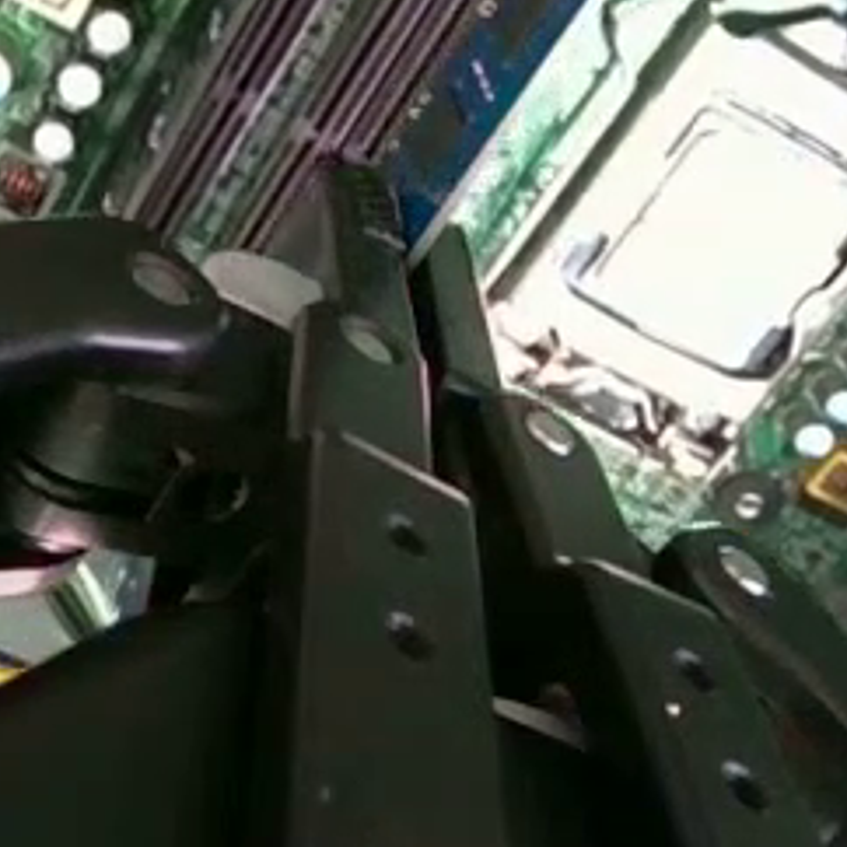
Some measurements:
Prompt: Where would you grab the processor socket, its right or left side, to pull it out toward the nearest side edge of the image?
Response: Right

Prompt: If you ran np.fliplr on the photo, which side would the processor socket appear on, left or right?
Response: Left

